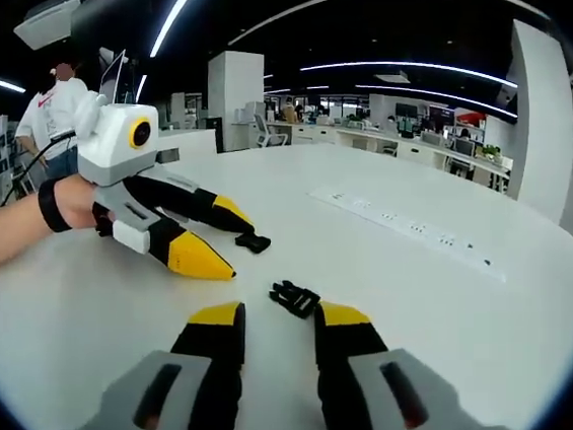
Prompt: Please report the distance between the lens and pixel column 314, row 139. (Unit: millimetres)
Response: around 2585 mm

Prompt: Which one's further back, pixel column 196, row 109 or pixel column 262, row 384?
Response: pixel column 196, row 109

Prompt: Find the depth of pixel column 423, row 315. (Unit: millimetres)
Response: around 113 mm

Prompt: At what distance from the camera does pixel column 390, row 377 appear, in millimetres?
Response: around 47 mm

Prompt: Along the viewing direction, how far away is pixel column 253, row 380, in millimetres?
Response: around 81 mm

Prompt: Looking at this photo, what's the depth of pixel column 265, row 128, in millimetres?
Response: around 3071 mm

